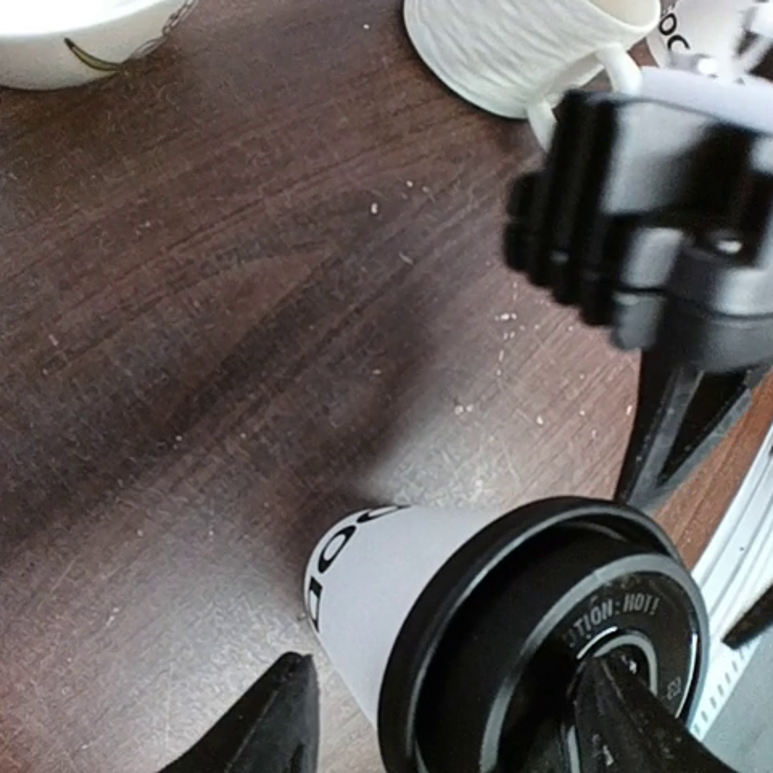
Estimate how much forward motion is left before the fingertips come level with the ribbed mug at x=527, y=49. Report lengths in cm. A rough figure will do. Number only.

18

